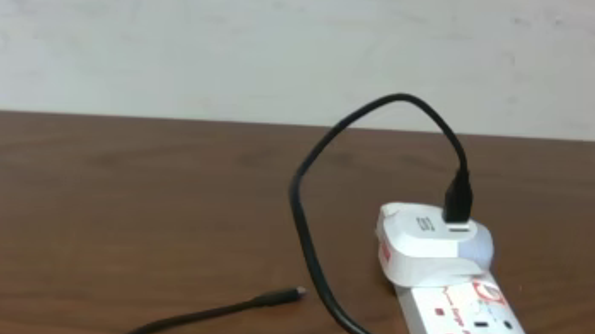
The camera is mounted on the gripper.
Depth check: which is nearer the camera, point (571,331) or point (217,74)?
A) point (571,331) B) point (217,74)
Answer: A) point (571,331)
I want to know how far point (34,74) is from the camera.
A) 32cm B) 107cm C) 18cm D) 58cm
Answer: D) 58cm
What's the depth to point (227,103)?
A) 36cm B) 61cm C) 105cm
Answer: B) 61cm
